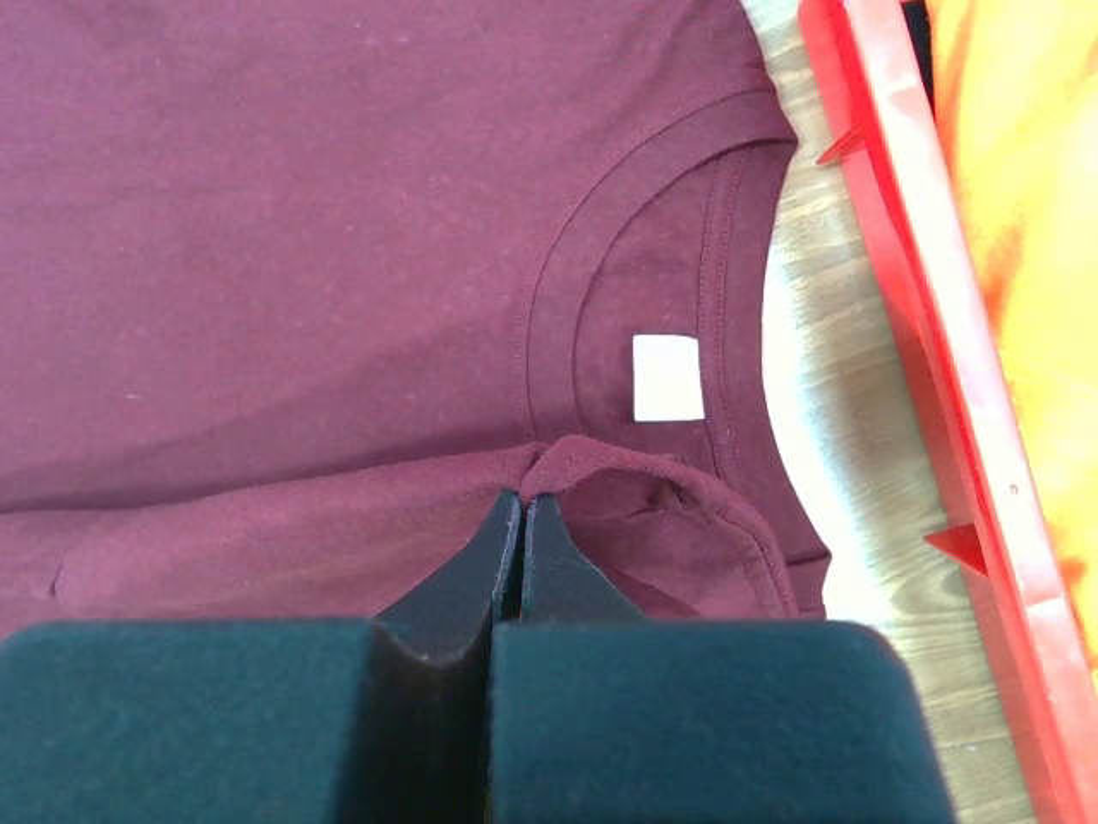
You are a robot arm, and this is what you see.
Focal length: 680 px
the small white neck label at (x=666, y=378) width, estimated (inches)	1.0
